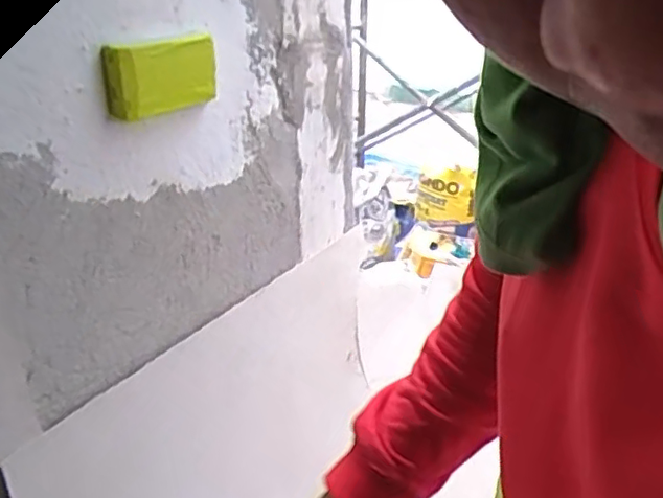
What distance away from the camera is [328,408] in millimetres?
1052

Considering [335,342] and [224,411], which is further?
[335,342]

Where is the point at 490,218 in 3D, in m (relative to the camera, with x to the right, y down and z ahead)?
(0.063, -0.012, 0.258)

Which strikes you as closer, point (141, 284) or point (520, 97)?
point (520, 97)

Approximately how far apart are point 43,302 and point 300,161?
413 mm

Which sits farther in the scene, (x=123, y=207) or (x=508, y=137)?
(x=123, y=207)

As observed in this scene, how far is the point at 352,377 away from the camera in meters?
1.089

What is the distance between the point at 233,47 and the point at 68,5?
0.696ft

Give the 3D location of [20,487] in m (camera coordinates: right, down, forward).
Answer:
(-0.317, 0.243, 0.664)

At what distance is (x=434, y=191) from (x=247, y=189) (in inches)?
65.66

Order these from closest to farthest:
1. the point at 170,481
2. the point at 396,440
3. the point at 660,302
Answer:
the point at 660,302 < the point at 396,440 < the point at 170,481

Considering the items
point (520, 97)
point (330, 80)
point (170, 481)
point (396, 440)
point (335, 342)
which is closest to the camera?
point (520, 97)

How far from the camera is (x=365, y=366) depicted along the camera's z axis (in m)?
1.107

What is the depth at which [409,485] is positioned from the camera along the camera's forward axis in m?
0.458

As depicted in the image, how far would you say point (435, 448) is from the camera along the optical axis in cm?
46.8

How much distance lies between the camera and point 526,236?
0.251 m

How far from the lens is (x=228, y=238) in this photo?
0.866 m

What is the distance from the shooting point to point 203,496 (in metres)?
0.897

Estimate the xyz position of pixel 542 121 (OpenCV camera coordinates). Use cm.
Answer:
(7.5, -4.5, 23.2)

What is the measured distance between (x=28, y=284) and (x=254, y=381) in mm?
393

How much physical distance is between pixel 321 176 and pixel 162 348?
359 millimetres

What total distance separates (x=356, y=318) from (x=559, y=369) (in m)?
0.852

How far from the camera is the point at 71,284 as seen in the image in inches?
26.59
